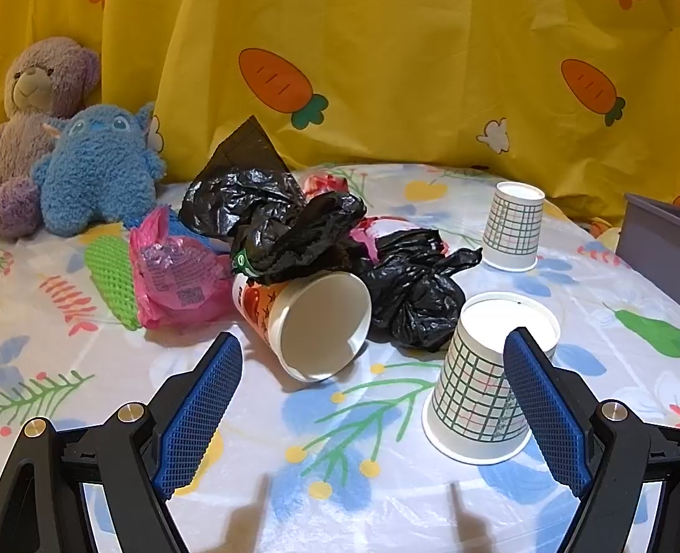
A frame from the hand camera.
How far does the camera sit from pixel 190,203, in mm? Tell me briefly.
233 mm.
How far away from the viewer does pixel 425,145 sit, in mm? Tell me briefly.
I'd estimate 548 mm.
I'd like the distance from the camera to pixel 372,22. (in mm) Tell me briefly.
Close to 444 mm.
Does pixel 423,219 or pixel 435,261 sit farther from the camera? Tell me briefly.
It's pixel 423,219.
